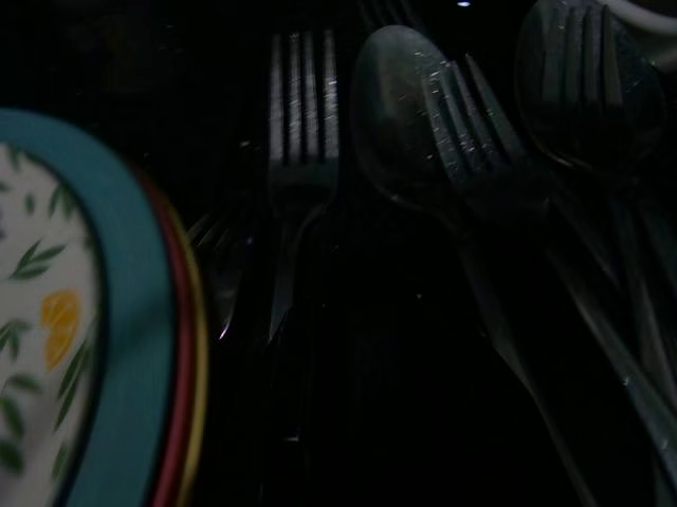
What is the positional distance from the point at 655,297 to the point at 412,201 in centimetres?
6.4

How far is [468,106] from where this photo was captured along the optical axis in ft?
0.44

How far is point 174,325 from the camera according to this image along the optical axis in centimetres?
7.9

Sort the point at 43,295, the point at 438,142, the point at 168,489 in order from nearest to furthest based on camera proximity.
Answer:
the point at 168,489 < the point at 43,295 < the point at 438,142

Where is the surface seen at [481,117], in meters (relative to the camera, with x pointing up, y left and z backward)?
(0.040, -0.042, -0.131)

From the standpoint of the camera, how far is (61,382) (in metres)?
0.08

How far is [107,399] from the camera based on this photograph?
0.244 feet

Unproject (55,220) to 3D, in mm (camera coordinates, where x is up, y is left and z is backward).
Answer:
(7, 64, -96)

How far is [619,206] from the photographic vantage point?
0.390 ft

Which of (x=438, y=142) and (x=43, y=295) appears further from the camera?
(x=438, y=142)

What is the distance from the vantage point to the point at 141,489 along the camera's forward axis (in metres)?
0.07

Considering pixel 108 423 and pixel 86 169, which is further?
pixel 86 169

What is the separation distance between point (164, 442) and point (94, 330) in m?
0.03

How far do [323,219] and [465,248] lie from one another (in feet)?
0.13

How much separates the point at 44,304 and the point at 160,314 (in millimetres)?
28

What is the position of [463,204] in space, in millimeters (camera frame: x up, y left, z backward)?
(13, -34, -122)

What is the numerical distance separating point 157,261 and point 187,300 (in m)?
0.01

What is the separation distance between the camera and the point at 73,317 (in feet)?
0.28

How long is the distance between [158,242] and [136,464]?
4.1 centimetres

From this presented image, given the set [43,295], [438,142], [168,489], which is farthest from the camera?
[438,142]

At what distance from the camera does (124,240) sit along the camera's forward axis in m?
0.09

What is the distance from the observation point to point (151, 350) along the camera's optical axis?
77mm

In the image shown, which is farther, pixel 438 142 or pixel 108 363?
pixel 438 142
